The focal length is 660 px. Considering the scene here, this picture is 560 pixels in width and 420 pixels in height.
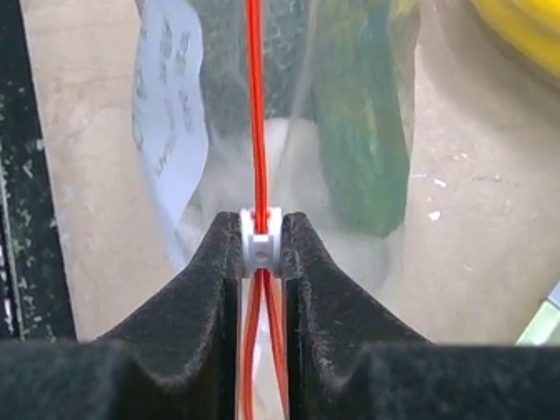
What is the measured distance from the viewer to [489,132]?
0.426m

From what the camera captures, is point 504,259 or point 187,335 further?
point 504,259

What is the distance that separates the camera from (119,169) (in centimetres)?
42.9

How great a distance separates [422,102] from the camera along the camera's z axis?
1.423 ft

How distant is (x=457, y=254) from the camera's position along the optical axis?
40.5 cm

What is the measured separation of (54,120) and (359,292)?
38.8cm

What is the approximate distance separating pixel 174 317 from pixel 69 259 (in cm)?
34.6

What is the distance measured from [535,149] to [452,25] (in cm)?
10.3

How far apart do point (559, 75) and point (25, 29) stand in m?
0.366

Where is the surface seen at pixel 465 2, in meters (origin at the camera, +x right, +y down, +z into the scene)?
(0.131, -0.147, 0.454)

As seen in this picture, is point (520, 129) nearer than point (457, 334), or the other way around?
point (457, 334)

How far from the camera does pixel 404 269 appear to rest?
1.324 feet

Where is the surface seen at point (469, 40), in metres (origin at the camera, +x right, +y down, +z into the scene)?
(0.131, -0.117, 0.446)

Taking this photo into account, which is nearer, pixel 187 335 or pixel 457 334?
pixel 187 335

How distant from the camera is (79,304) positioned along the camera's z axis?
0.405 meters

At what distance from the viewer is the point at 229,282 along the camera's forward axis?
0.335 ft

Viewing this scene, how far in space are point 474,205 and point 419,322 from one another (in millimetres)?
81

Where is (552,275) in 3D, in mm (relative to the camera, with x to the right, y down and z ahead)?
(163, 39, 399)

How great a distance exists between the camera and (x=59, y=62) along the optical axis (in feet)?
1.488

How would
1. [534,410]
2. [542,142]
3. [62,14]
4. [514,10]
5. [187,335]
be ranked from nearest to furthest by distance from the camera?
[534,410] → [187,335] → [514,10] → [542,142] → [62,14]

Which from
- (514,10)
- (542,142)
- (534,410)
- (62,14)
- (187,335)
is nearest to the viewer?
(534,410)

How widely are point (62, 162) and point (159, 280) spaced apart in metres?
0.106

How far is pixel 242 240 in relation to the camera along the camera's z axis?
125 mm
